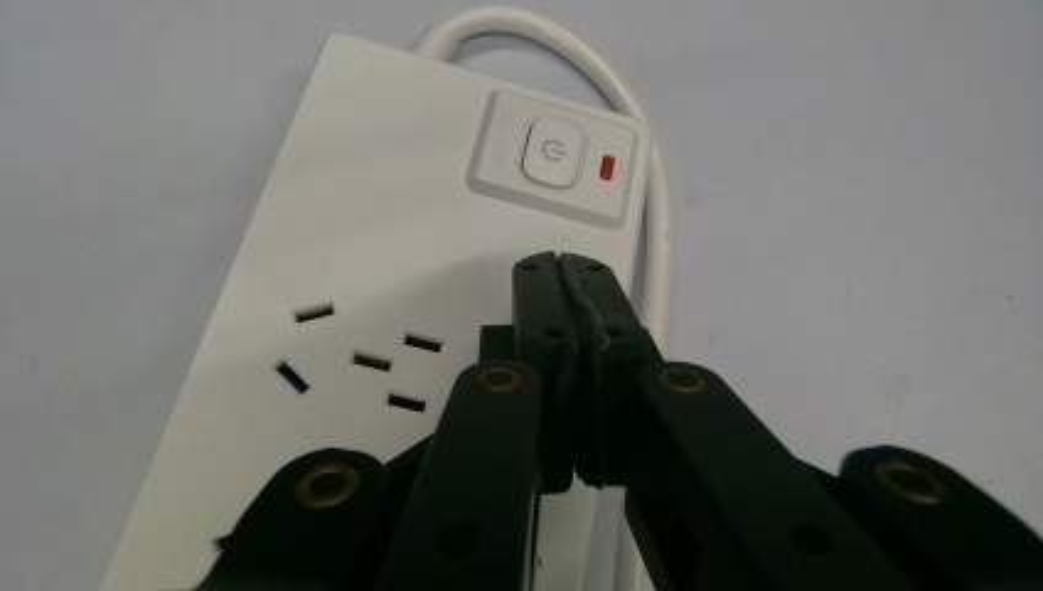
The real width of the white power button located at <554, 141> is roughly 1.2 cm.
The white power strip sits 12.4 cm from the camera.
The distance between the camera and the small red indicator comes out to 13.0 cm.
